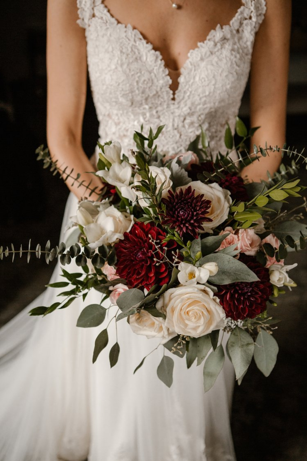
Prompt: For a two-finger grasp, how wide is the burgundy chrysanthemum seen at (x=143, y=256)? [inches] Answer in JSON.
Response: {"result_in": 3.6}

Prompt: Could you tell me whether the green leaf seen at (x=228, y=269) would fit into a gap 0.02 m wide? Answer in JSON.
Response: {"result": false}

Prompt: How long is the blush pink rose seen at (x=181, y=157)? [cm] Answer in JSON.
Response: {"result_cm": 5.6}

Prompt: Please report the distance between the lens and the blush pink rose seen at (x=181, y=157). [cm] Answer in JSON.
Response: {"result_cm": 104.3}

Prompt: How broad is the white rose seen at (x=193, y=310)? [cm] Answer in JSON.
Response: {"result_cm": 9.2}

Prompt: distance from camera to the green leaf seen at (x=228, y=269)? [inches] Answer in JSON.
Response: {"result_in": 36.1}

